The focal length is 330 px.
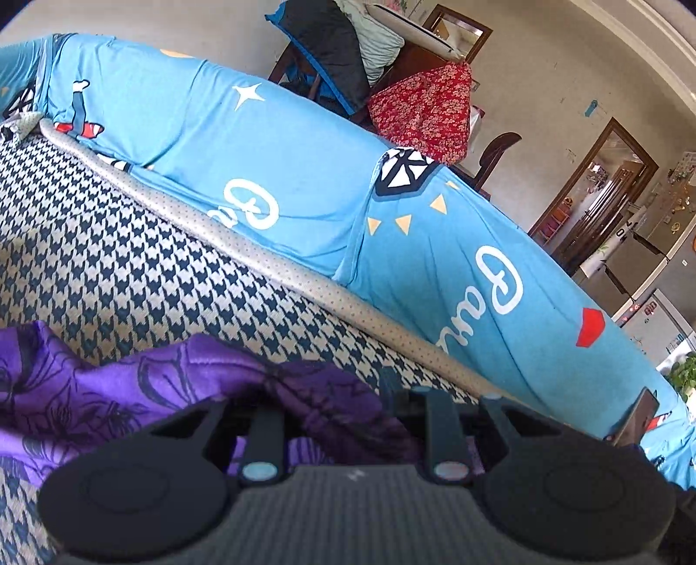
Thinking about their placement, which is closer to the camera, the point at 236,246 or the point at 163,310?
the point at 163,310

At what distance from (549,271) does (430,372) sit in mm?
197

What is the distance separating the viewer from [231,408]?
90 millimetres

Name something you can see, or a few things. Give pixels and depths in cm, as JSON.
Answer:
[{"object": "beige piping strip", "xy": [261, 257], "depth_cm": 33.9}, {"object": "houndstooth seat cover", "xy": [109, 261], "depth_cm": 24.8}, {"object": "blue printed cover", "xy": [305, 174], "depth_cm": 32.9}]

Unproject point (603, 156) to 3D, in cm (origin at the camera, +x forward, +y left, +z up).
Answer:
(300.4, -324.5, 188.1)

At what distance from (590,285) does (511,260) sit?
2296 millimetres

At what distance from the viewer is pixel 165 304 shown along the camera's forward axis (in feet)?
0.836

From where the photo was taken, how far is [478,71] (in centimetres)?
287.9

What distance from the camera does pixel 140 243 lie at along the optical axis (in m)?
0.282

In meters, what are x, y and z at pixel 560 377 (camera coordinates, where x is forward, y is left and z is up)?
(0.383, -0.289, -0.110)

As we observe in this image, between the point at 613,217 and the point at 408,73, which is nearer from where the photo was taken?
the point at 408,73

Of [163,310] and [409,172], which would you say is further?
[409,172]

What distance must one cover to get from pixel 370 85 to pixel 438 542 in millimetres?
1429

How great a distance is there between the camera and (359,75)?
1065mm

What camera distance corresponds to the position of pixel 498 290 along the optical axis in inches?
13.88

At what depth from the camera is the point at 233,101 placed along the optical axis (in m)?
0.306

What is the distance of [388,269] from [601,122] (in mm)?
4083

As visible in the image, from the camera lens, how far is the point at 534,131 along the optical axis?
2.918 meters
